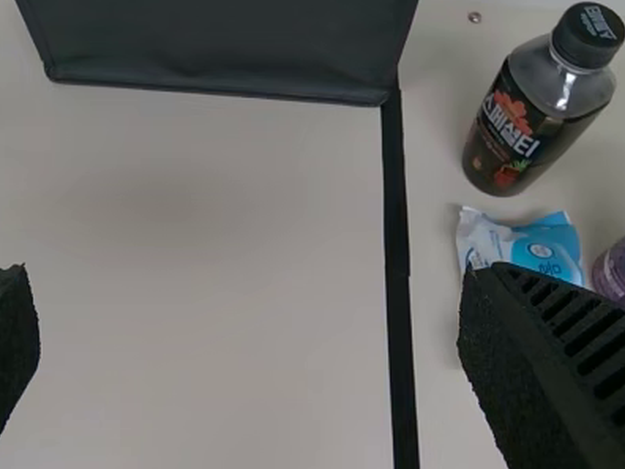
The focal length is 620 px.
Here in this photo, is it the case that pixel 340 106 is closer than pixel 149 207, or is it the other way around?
pixel 149 207

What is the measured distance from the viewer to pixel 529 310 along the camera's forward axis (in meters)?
0.096

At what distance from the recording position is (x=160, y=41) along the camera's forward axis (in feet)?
1.572

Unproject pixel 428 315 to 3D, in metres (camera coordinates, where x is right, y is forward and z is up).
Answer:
(0.086, 0.464, -0.060)

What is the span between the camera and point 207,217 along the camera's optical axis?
0.476 metres

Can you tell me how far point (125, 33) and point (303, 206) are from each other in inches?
7.47

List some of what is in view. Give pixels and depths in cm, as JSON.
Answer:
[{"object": "black strip", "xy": [401, 340], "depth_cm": 45.2}, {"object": "bottle", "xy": [529, 119], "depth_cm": 42.5}, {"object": "packet", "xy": [521, 245], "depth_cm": 43.5}]

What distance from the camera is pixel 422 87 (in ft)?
1.826

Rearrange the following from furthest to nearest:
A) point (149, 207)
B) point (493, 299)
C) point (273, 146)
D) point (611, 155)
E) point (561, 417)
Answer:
point (611, 155), point (273, 146), point (149, 207), point (493, 299), point (561, 417)

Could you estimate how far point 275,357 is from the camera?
17.16 inches

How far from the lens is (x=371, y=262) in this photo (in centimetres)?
47.5

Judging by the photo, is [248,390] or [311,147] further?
[311,147]

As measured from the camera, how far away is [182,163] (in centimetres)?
49.4

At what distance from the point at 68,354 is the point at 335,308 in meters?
0.190

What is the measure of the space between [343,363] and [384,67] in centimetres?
23.9

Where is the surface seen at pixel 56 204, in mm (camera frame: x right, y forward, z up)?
(-196, 467, 23)

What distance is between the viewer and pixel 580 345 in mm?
89

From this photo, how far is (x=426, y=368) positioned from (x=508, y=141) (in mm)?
174
